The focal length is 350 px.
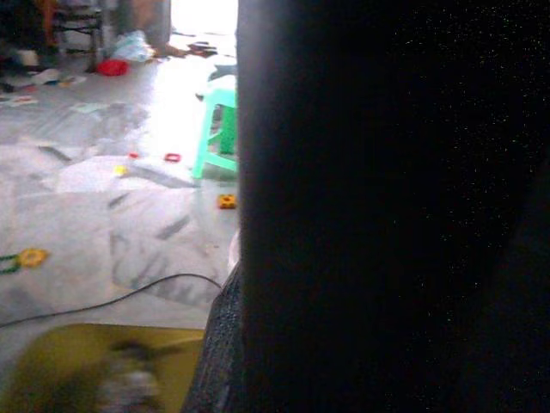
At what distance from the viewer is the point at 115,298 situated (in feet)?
3.079

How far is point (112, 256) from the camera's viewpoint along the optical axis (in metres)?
1.056

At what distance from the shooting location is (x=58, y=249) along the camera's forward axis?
1048 millimetres

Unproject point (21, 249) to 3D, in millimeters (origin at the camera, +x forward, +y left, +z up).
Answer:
(1032, 755, -139)

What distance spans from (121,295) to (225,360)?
99.9cm

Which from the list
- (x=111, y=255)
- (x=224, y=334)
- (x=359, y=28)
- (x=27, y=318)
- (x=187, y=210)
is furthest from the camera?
(x=187, y=210)

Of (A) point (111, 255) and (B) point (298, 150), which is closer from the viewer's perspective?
(B) point (298, 150)

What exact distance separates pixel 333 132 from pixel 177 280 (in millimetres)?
1036

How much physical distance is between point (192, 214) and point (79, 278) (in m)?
0.425

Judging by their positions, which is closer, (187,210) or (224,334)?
(224,334)

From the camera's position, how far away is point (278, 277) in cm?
6.0

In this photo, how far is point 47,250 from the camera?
1.039 metres

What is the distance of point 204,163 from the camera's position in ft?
4.757

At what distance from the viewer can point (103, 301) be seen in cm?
92.6

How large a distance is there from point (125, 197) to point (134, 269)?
1.257 ft

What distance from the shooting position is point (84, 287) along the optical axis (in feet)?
3.124

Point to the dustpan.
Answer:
(85, 369)

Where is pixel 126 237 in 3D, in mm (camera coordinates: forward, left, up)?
(1129, 484, -116)
